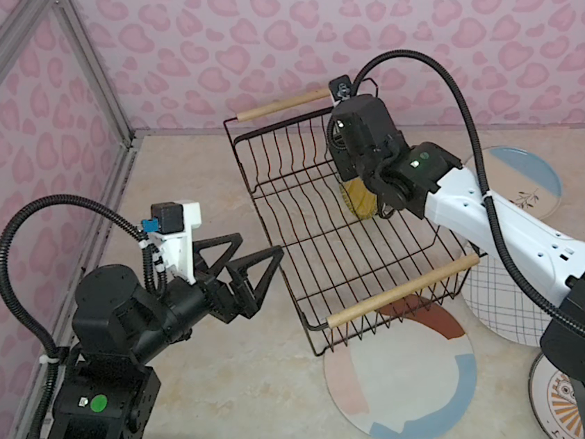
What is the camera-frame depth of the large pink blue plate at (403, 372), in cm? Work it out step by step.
Edges: (350, 425), (456, 319)
Real span ≈ 25.4 cm
Apparent span = √((456 - 350)² + (425 - 319)²) = 150 px
Focal length ≈ 520 px
Depth = focal length × real span / apparent span = 520 × 25.4 / 150 = 88.1 cm
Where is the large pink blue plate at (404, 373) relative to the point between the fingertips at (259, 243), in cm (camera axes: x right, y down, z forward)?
20.9, 24.5, 20.8
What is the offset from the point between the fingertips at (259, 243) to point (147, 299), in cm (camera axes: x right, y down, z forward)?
-9.5, 4.1, -12.7
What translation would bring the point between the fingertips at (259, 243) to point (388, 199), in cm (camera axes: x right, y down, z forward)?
16.2, -5.9, -4.3
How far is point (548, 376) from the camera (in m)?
0.858
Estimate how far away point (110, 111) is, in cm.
118.5
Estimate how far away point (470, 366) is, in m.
0.880
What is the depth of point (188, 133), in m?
1.233
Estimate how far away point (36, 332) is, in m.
0.510
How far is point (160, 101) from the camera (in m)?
1.204
